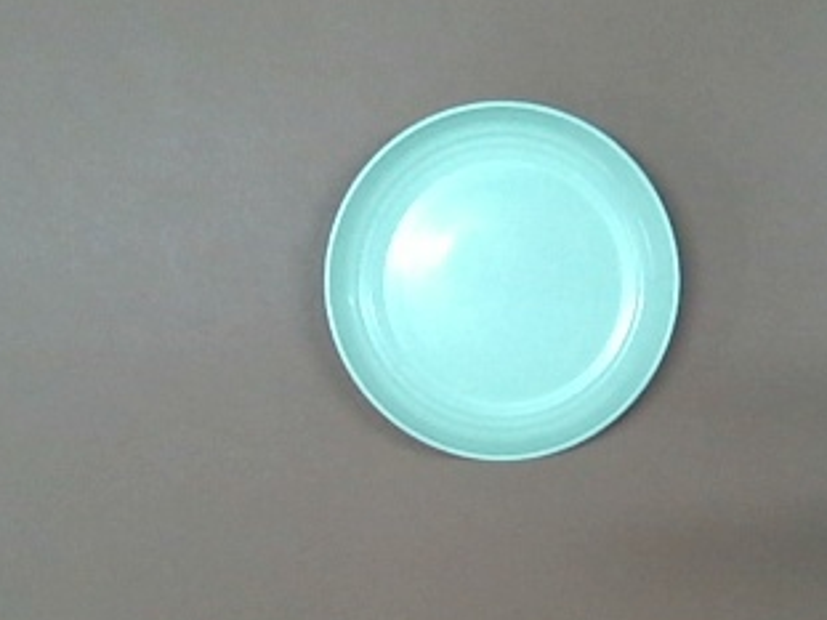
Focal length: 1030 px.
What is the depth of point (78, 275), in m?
0.609
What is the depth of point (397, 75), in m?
0.588
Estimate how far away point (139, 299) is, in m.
0.611
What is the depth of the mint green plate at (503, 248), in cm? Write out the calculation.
Physical size ≈ 20.0 cm
Edges: (376, 406), (627, 156)
Apparent size = sqrt((627 - 376)^2 + (406 - 156)^2) = 354 px
Distance = focal length * physical size / apparent size = 1030 * 20.0 / 354 = 58.2 cm
